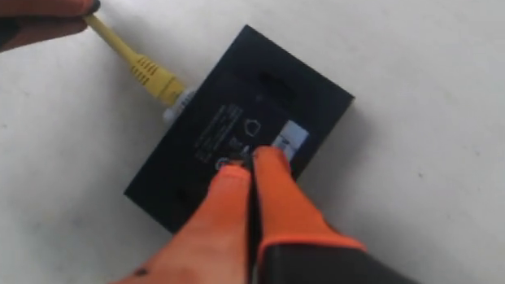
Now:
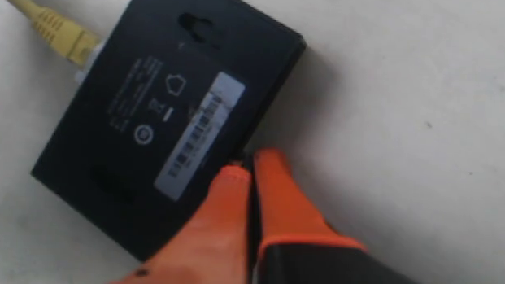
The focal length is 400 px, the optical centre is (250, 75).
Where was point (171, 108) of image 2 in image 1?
[248, 146]
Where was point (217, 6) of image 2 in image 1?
[290, 69]
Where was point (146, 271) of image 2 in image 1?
on the gripper
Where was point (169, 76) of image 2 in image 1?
[247, 120]
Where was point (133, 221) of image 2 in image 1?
hidden
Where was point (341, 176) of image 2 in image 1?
[369, 207]
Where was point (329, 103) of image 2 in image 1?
[362, 148]
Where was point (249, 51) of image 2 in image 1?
[313, 107]
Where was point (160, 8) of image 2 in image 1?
[244, 67]
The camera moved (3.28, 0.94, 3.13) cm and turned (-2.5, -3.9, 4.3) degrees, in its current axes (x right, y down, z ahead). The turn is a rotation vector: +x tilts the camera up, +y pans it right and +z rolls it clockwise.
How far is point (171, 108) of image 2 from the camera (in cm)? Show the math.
In image 1: (248, 146)
Lens distortion: small
With the camera's turn undone = (248, 146) rotated by (2.5, 3.9, -4.3) degrees = (280, 127)
Parallax in x = 280 - 171 = 109 px
Pixels from centre = 280 - 250 = 30 px
Depth = (focal length * move right - pixels from centre * move ahead) / parallax = (400 * 3.28 - 30 * 3.13) / 109 = (1312 - 93.9) / 109 = 1218.1 / 109 = 11.2 cm
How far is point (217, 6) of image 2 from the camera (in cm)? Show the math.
In image 1: (290, 69)
Lens distortion: small
With the camera's turn undone = (290, 69) rotated by (2.5, 3.9, -4.3) degrees = (317, 47)
Parallax in x = 317 - 217 = 100 px
Pixels from centre = 317 - 250 = 67 px
Depth = (focal length * move right - pixels from centre * move ahead) / parallax = (400 * 3.28 - 67 * 3.13) / 100 = (1312 - 209.71) / 100 = 1102.29 / 100 = 11.0 cm
